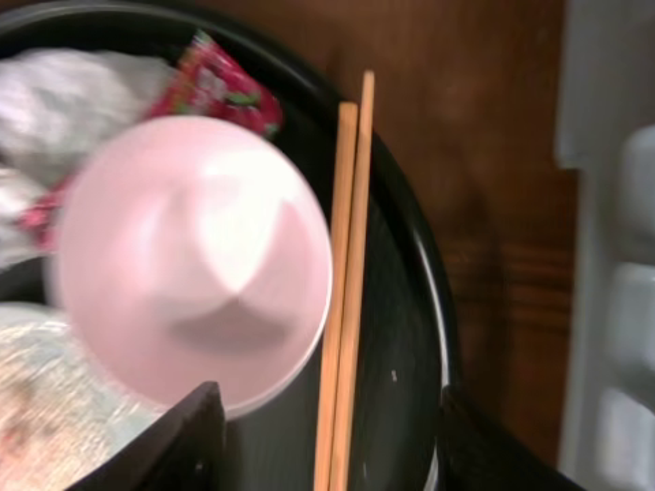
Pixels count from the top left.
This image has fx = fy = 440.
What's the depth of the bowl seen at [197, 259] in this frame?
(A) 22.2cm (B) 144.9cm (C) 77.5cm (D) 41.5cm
A
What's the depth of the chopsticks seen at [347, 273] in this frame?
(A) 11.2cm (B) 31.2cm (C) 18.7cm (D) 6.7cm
C
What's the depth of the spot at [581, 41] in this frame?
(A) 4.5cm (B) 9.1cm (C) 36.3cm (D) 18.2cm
D
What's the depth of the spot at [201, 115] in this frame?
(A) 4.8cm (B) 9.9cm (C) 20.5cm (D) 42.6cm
C
